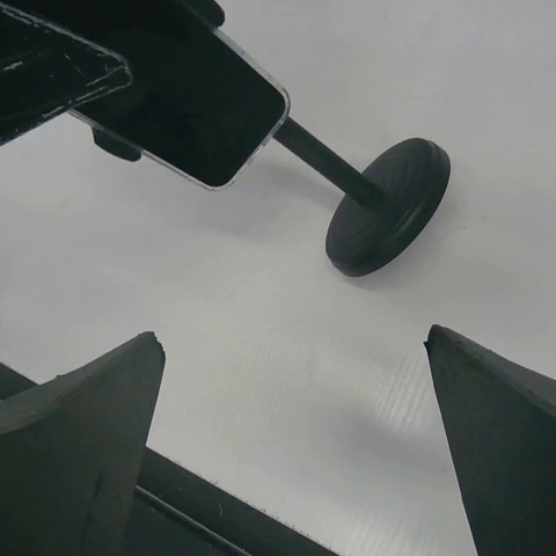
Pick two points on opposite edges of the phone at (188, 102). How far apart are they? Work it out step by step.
Real size: about 10.4 cm
Opposite edges: (96, 36), (257, 151)
Size in the image = sqrt((257 - 96)^2 + (151 - 36)^2) = 198 px
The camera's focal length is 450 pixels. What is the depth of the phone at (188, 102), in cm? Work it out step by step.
Depth = focal length * real size / size in the image = 450 * 10.4 / 198 = 23.6 cm
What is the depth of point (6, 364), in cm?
44.8
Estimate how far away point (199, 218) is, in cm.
42.8
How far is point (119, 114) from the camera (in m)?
0.234
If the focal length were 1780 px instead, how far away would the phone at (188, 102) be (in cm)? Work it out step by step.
Depth = focal length * real size / size in the image = 1780 * 10.4 / 198 = 93.5 cm
